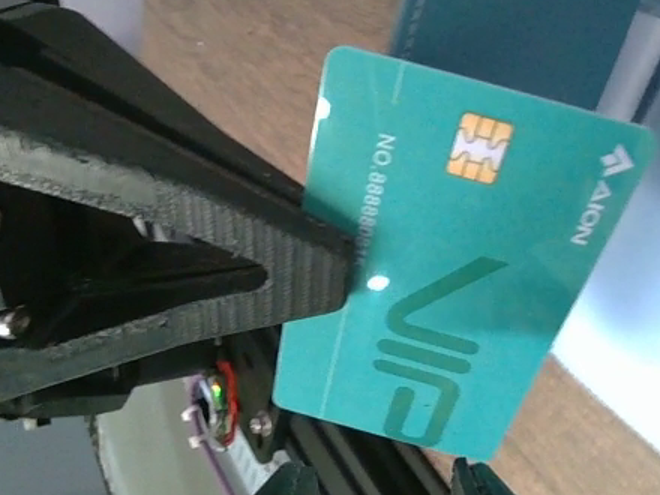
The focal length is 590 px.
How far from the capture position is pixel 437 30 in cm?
11.9

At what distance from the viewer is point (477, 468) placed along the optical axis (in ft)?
0.26

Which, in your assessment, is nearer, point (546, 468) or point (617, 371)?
point (617, 371)

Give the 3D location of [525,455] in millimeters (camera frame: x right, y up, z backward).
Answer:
(69, -73, -197)

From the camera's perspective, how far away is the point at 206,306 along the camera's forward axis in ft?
0.37

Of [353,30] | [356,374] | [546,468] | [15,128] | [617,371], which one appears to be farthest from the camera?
[353,30]

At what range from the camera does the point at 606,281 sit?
15.1 centimetres

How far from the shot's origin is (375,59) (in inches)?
3.71

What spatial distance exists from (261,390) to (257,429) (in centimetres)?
2.7

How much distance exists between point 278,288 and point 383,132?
0.04 m

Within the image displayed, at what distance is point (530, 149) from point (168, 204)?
6.1 centimetres

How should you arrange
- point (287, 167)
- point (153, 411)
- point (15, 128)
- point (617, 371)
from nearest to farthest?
point (15, 128) < point (617, 371) < point (287, 167) < point (153, 411)

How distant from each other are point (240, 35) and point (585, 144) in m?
0.30

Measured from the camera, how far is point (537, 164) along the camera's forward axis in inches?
3.73

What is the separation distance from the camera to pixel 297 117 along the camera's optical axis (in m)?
0.31

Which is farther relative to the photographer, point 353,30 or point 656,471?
point 353,30

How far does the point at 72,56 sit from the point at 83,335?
0.05m

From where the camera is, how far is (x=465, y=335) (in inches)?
4.51

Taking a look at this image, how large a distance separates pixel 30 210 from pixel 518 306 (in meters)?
0.09

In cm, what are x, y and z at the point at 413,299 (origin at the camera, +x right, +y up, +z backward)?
(1.6, -1.0, -11.3)

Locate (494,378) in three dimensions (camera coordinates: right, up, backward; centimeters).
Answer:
(3.4, -2.7, -11.8)

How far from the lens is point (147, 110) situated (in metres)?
0.11

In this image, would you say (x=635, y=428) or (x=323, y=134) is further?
(x=635, y=428)
